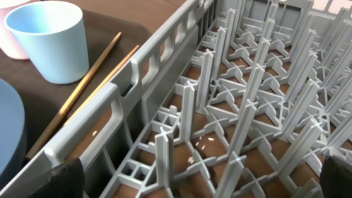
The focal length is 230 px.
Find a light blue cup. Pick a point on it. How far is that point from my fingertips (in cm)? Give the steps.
Where the fingertips would meet: pixel (203, 177), depth ≈ 9.5 cm
Light blue cup: pixel (51, 41), depth ≈ 24.1 cm
Ahead = object depth − fingertip depth = 24.1 − 9.5 = 14.6 cm
Right of the fingertips ≈ -16.2 cm
Down from the fingertips ≈ -9.0 cm
Distance = √(ahead² + right² + down²) = √(14.6² + (-16.2)² + (-9.0)²) = 23.6 cm
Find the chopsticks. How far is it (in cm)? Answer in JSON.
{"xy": [81, 85], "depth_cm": 28.9}
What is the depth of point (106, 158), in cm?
19.0
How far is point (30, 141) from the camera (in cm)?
23.4
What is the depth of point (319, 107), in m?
0.30
